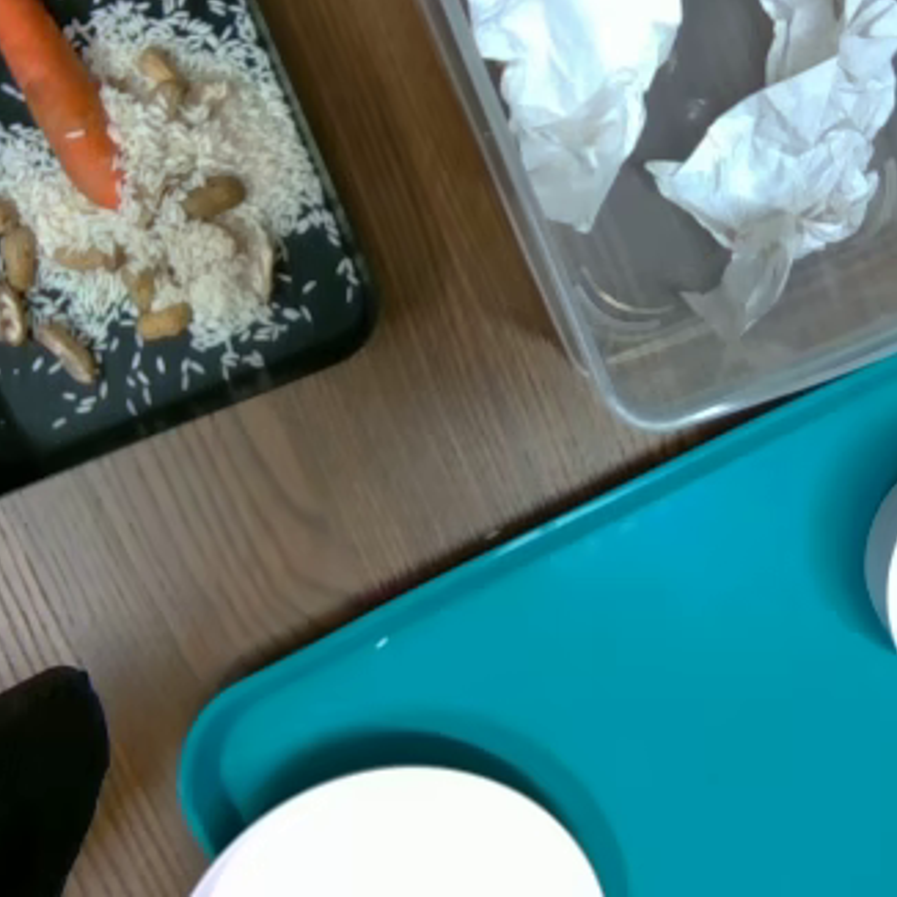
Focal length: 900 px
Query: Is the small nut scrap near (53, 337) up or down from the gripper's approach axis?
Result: down
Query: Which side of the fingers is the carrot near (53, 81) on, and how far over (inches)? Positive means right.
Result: -6.8
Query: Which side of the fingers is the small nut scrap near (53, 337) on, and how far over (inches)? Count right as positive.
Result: -7.4
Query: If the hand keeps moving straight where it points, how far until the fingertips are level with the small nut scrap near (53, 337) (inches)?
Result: 10.0
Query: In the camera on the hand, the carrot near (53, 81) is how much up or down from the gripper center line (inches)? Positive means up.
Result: 1.4
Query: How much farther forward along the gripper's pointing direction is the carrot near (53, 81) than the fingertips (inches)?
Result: 10.5
